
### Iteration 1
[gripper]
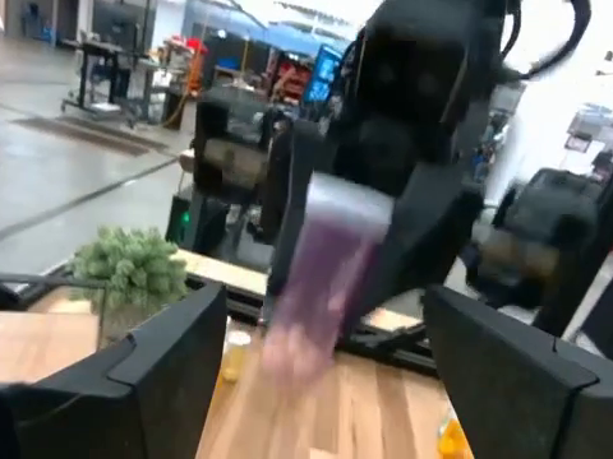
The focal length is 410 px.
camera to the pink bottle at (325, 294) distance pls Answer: 0.14m.
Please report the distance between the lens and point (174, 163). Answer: 4.27m.
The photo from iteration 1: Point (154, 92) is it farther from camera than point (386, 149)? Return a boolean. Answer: True

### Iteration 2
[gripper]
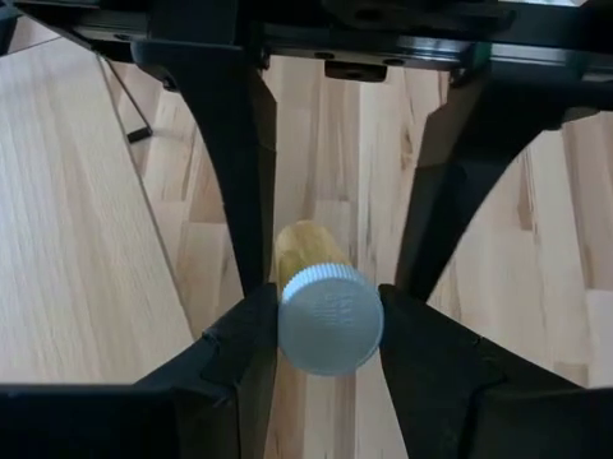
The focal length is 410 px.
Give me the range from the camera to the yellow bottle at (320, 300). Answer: 0.09m.

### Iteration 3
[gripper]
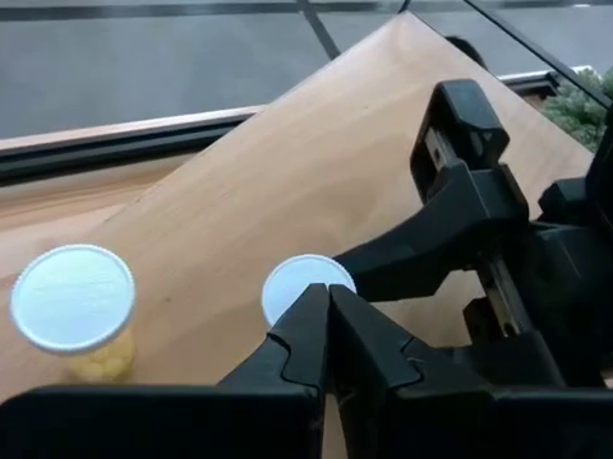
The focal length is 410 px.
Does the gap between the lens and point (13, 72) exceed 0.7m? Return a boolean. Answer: True
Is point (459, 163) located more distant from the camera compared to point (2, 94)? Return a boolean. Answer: False
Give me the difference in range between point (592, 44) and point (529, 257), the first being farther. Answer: 2.53m.

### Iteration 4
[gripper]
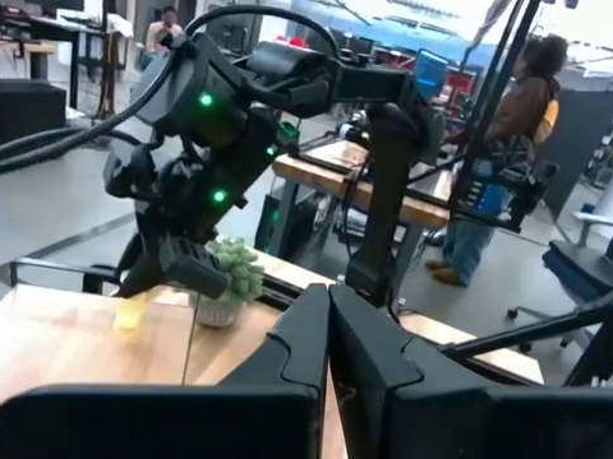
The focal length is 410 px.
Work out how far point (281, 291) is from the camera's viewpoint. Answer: 0.82m.
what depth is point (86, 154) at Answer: 3.49m.
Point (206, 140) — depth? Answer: 0.32m.

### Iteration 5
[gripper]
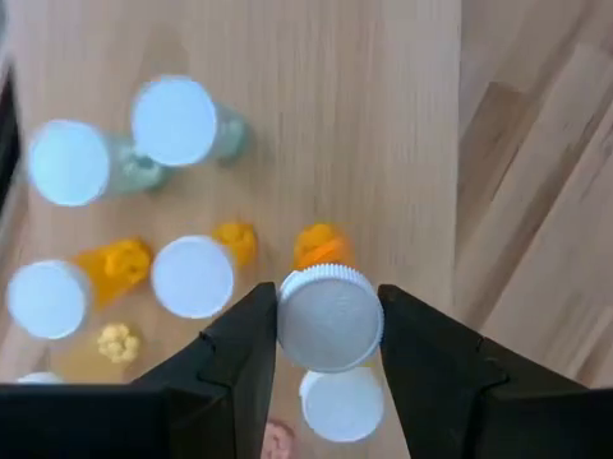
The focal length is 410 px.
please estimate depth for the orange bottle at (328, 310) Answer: 0.10m.
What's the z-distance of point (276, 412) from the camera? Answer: 0.21m.
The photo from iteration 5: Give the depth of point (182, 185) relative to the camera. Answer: 0.19m.
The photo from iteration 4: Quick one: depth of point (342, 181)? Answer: 1.73m.
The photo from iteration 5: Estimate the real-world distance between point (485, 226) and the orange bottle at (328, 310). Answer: 0.27m.
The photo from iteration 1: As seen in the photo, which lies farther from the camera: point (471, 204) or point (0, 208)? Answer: Point (0, 208).
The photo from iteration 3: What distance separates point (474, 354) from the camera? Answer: 0.14m.
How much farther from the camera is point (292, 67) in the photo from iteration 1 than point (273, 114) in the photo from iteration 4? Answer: 2.83m.
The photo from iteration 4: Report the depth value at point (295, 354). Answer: 0.07m.
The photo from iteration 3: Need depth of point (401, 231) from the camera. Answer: 0.15m.
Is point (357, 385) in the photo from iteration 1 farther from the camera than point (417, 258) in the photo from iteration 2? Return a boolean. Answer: True
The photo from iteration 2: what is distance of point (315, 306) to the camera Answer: 0.09m.
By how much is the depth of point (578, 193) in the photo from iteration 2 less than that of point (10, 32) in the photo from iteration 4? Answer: 2.65m.
